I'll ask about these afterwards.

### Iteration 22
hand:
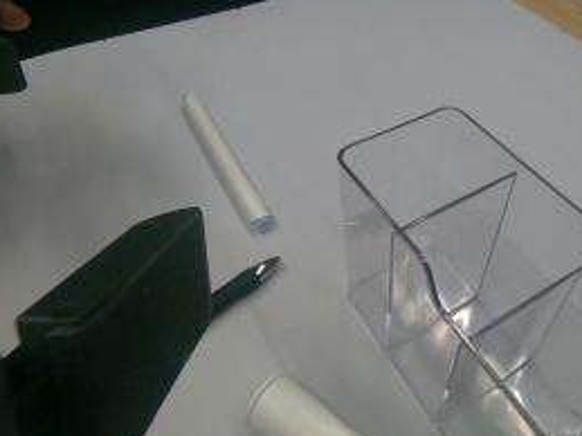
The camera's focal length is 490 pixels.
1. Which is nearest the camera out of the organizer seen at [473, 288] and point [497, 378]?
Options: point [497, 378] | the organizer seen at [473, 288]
point [497, 378]
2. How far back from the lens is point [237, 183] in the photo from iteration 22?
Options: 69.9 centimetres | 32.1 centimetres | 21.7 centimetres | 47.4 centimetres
32.1 centimetres

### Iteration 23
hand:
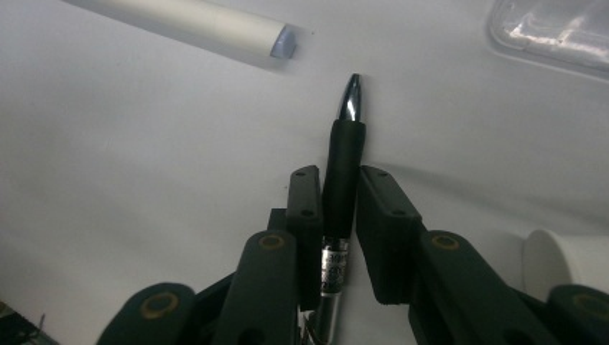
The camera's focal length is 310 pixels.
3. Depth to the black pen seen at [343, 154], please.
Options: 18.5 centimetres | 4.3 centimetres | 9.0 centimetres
9.0 centimetres
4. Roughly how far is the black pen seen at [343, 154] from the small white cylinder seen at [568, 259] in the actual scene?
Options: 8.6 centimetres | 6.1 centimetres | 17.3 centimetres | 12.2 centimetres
6.1 centimetres
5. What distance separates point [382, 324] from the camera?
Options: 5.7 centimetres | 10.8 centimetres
10.8 centimetres

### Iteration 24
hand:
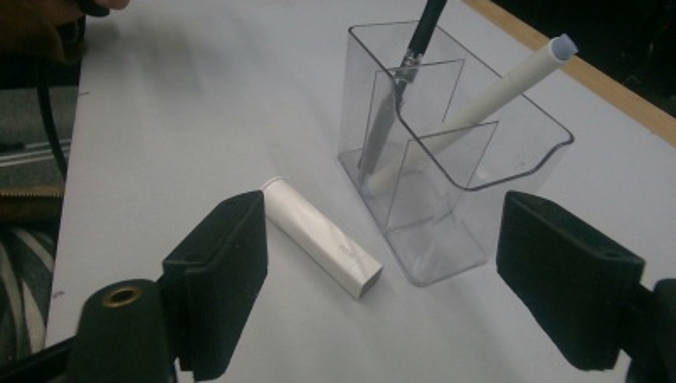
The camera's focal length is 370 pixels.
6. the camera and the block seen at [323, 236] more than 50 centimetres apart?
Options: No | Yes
No
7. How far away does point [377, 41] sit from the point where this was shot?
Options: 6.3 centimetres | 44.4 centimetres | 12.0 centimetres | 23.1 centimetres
23.1 centimetres
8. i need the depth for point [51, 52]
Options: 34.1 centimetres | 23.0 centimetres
34.1 centimetres

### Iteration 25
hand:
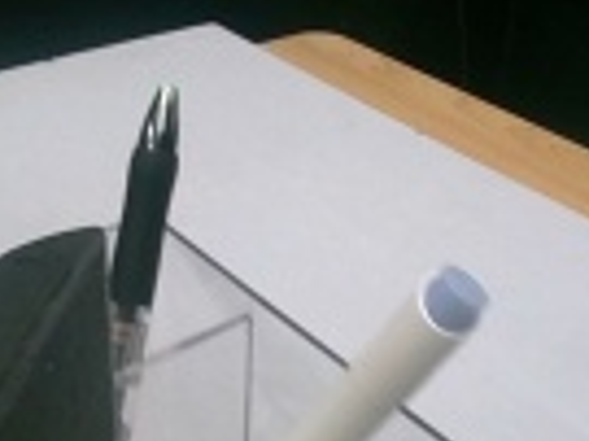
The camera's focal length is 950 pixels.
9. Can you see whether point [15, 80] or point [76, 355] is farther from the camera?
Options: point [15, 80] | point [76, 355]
point [15, 80]
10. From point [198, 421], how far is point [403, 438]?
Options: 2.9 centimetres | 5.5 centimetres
5.5 centimetres
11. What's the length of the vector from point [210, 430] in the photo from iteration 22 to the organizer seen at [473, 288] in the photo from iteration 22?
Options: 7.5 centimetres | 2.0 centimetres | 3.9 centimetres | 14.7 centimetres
14.7 centimetres
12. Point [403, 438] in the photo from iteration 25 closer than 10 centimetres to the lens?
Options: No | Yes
No
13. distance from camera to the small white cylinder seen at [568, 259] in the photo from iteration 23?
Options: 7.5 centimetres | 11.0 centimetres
7.5 centimetres
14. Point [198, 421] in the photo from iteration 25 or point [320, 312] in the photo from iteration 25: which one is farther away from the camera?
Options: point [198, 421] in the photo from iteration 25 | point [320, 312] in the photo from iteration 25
point [320, 312] in the photo from iteration 25
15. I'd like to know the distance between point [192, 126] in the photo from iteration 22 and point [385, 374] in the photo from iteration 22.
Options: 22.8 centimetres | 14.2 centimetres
22.8 centimetres
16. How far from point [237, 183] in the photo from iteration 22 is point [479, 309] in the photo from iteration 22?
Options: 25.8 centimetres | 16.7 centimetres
16.7 centimetres
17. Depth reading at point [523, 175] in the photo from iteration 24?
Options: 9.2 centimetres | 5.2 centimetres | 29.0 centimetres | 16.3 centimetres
16.3 centimetres
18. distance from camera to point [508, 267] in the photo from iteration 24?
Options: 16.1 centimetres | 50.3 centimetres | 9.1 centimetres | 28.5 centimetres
9.1 centimetres
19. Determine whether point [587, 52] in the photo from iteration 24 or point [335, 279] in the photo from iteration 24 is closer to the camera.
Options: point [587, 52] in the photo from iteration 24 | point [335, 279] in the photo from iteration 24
point [335, 279] in the photo from iteration 24
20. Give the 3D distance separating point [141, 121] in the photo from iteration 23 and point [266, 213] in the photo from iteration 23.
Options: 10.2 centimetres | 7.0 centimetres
7.0 centimetres
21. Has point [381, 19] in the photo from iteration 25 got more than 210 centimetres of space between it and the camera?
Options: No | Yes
No
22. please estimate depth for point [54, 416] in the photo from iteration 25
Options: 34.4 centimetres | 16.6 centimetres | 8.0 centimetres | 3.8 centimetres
8.0 centimetres
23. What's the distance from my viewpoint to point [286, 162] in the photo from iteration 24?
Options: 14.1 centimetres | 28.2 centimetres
28.2 centimetres
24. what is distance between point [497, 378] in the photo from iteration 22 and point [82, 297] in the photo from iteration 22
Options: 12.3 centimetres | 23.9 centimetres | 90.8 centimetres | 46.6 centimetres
12.3 centimetres
